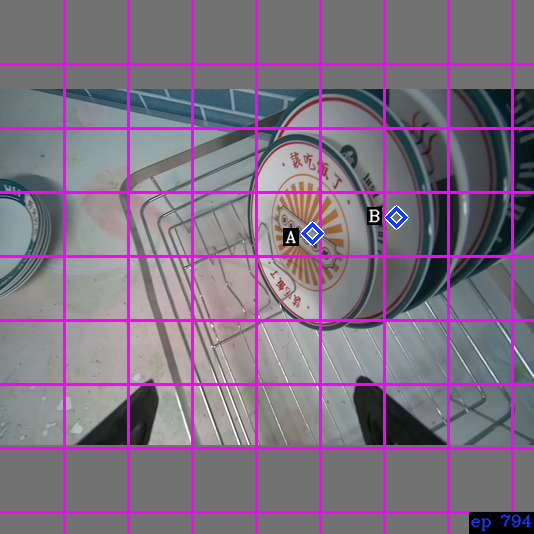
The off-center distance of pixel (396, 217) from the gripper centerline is 10 cm to the right.
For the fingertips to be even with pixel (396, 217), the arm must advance 7 cm.
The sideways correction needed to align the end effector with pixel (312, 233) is 6 cm to the right.
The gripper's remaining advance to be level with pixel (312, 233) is 13 cm.
